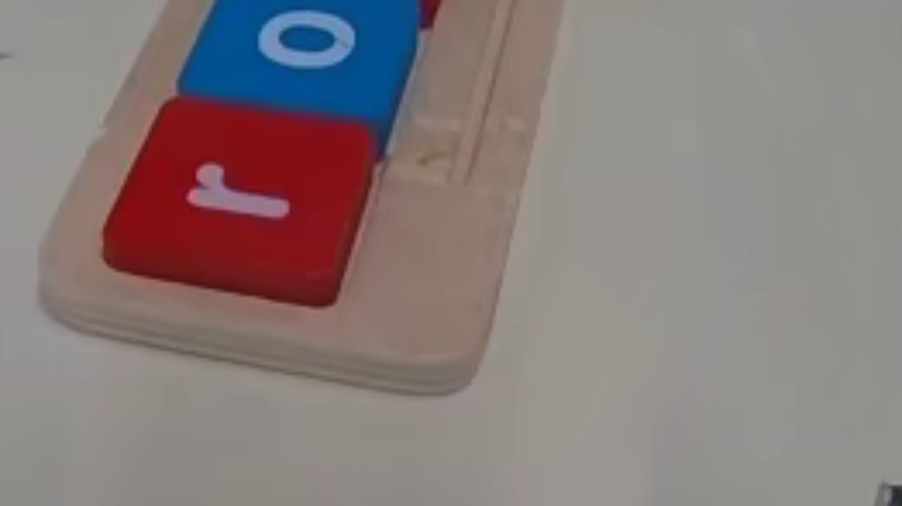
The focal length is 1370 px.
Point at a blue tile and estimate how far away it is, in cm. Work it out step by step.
Pixel: (287, 43)
Opposite edges: (207, 20), (407, 73)
Span in pixels = √((407 − 207)² + (73 − 20)²) = 207 px
True span ≈ 3.3 cm
Distance from the camera = focal length × true span / span in pixels = 1370 × 3.3 / 207 = 21.8 cm
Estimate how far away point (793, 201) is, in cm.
20.8
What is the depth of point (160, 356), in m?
0.189
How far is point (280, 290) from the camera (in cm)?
18.6
